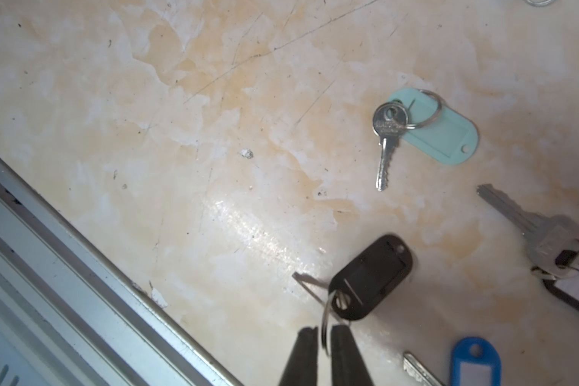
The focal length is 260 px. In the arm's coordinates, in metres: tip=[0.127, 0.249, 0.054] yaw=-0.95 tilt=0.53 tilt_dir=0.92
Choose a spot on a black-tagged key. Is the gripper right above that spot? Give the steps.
Black-tagged key: pixel (365, 280)
Spot straight below the gripper: (334, 312)
Offset right in the picture ~ 0.015 m
Offset up in the picture ~ 0.015 m
Picture right, in the arm's axes = (cos(yaw), sin(yaw)) = (cos(-0.95), sin(-0.95)) = (0.582, -0.813)
Picture up, in the arm's axes = (-sin(yaw), cos(yaw)) = (0.813, 0.582)
Move = offset right * picture right + offset up * picture up = 0.015 * (0.582, -0.813) + 0.015 * (0.813, 0.582) = (0.021, -0.003) m
Goal = tip + move = (0.127, 0.249) + (0.021, -0.003) = (0.148, 0.246) m
Length of the move = sqrt(0.021**2 + (-0.003)**2) = 0.021 m
Lined up (within 0.02 m)? 0.021 >= 0.02, so no
